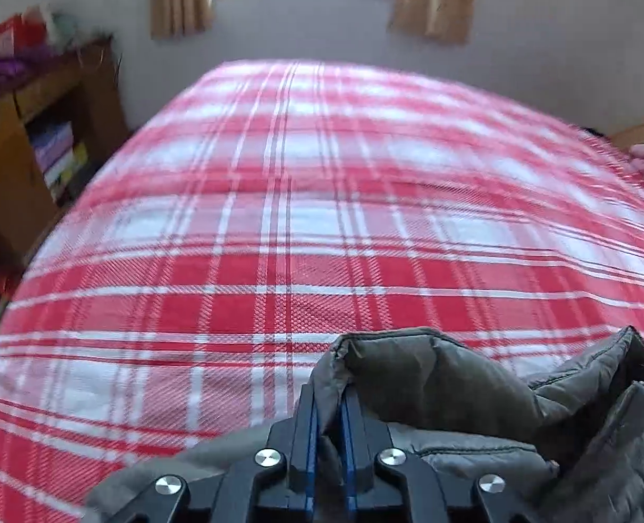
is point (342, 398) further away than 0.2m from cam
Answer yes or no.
No
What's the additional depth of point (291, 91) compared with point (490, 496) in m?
Roughly 0.553m
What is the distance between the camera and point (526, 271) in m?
Roughly 0.276m
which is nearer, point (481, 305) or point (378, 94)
Point (481, 305)
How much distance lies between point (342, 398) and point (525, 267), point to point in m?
Roughly 0.266m
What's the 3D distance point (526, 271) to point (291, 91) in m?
Roughly 0.551m
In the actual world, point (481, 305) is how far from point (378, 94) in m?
Roughly 0.558m
